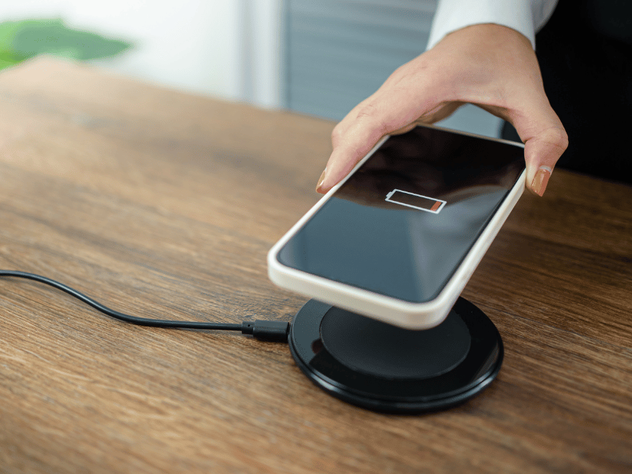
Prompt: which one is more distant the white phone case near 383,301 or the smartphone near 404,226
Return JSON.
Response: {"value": "smartphone"}

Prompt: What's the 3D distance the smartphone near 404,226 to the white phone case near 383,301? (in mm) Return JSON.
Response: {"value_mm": 60}

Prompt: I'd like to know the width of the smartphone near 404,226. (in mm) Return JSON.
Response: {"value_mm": 75}

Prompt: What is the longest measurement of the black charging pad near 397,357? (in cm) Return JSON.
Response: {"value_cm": 9.3}

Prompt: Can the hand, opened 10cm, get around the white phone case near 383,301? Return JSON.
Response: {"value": true}

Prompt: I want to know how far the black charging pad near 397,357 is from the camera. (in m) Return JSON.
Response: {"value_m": 0.322}

